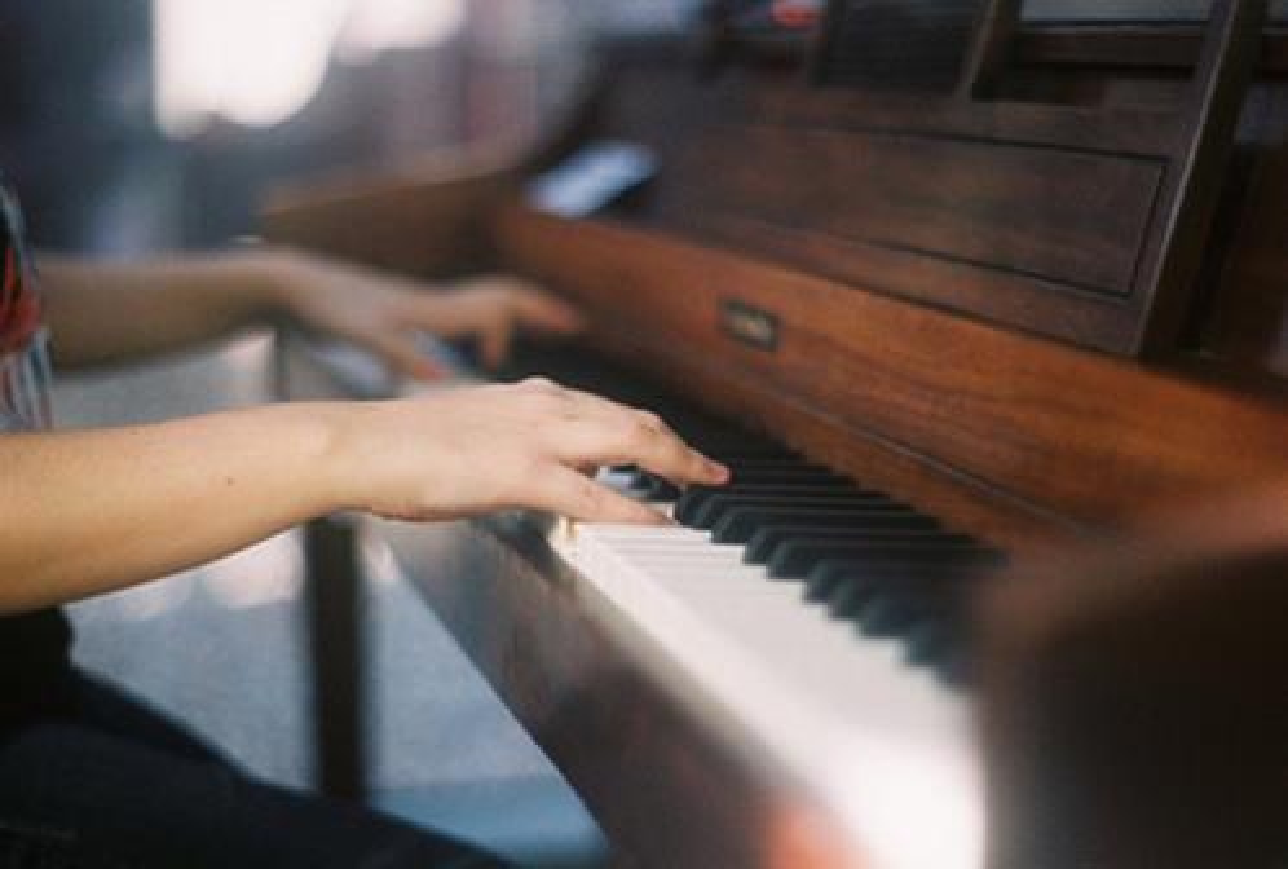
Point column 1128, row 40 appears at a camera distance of 103.5 cm.
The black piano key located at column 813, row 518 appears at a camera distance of 96.1 cm.
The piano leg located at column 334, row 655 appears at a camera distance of 162.6 cm.
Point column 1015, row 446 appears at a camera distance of 97.5 cm.
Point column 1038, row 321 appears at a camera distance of 100.0 cm.
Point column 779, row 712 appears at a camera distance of 79.5 cm.
